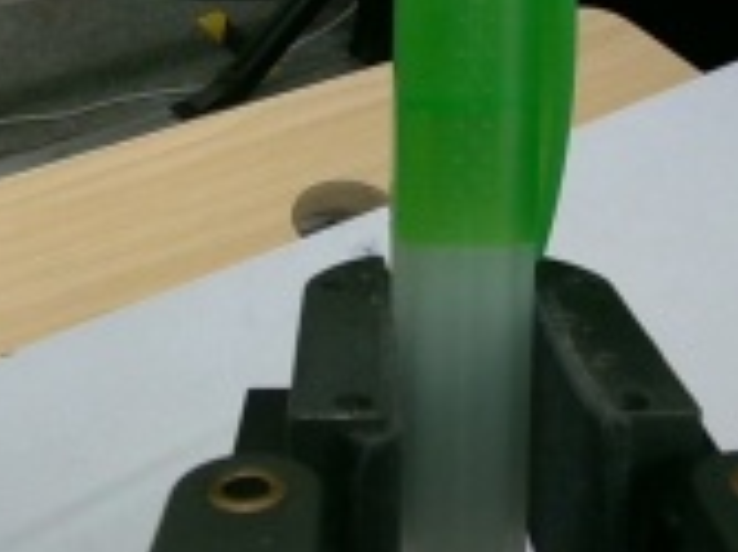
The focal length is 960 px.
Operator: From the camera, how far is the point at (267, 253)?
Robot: Roughly 35.2 cm from the viewpoint.
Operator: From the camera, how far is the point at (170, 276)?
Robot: Roughly 36.7 cm from the viewpoint.
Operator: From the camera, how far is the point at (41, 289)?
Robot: Roughly 35.1 cm from the viewpoint.
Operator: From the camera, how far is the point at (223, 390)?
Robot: Roughly 30.8 cm from the viewpoint.
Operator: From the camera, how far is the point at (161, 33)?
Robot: Roughly 163.3 cm from the viewpoint.
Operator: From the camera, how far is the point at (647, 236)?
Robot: Roughly 39.9 cm from the viewpoint.
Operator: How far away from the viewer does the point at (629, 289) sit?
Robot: It's roughly 37.3 cm from the lens.
